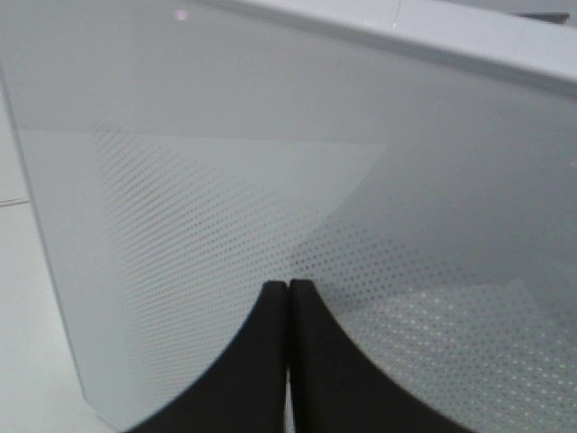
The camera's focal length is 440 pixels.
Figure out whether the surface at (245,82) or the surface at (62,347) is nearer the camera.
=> The surface at (245,82), I think.
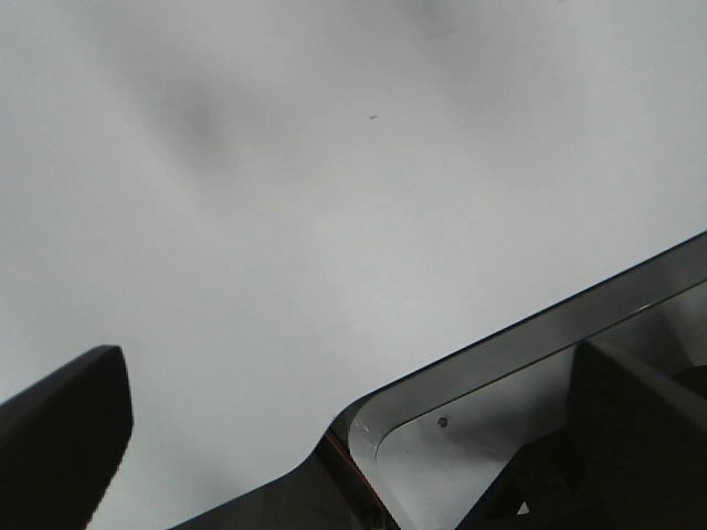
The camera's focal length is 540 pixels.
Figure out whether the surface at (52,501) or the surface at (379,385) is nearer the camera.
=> The surface at (52,501), I think.
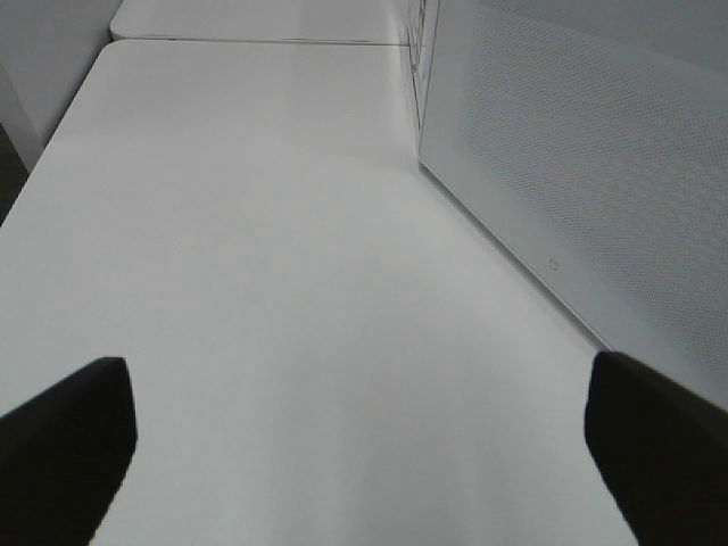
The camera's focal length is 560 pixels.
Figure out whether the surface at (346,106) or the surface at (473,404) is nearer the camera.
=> The surface at (473,404), I think.
